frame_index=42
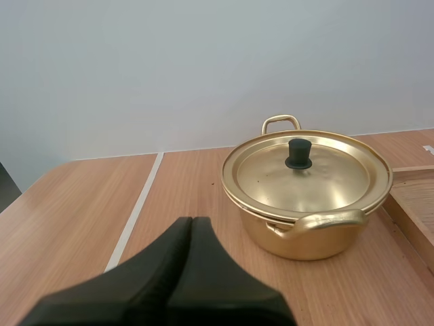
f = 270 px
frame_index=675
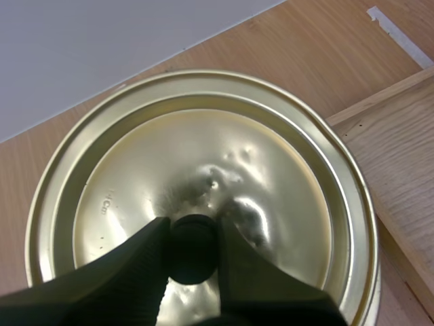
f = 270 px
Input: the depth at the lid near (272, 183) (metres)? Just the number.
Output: 0.141
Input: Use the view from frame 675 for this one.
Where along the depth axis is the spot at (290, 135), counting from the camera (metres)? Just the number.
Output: 0.140
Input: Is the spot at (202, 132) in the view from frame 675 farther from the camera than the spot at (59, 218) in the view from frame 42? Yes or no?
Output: No
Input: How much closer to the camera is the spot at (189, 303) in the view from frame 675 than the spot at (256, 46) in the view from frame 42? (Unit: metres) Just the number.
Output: 0.278
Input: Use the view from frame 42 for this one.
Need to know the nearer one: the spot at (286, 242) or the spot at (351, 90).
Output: spot at (286, 242)
